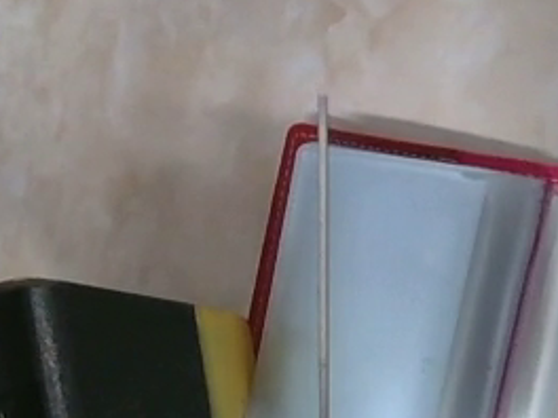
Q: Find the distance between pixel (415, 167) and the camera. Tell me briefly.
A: About 182mm from the camera.
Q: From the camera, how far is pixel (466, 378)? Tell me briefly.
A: Estimated at 166mm.
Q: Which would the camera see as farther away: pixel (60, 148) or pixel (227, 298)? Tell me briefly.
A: Looks like pixel (60, 148).
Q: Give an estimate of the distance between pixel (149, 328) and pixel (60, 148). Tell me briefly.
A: Approximately 204mm.
